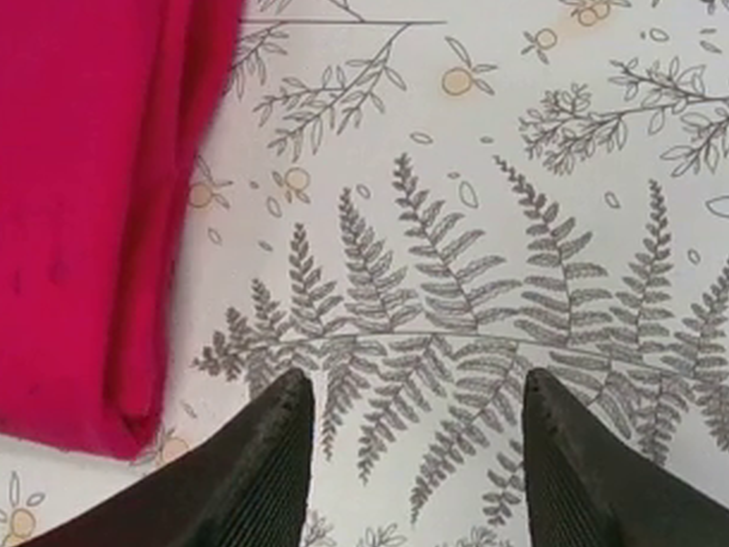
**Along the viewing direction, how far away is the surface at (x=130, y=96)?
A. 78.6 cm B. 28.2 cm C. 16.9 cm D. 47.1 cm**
B. 28.2 cm

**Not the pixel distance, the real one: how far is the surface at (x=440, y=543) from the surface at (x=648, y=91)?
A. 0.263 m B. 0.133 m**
B. 0.133 m

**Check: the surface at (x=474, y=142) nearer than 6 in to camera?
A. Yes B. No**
B. No

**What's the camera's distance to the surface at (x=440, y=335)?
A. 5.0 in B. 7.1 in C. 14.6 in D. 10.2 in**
D. 10.2 in

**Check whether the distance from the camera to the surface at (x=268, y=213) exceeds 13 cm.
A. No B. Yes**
B. Yes

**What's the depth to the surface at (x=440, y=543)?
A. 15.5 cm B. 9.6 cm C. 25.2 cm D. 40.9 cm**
C. 25.2 cm

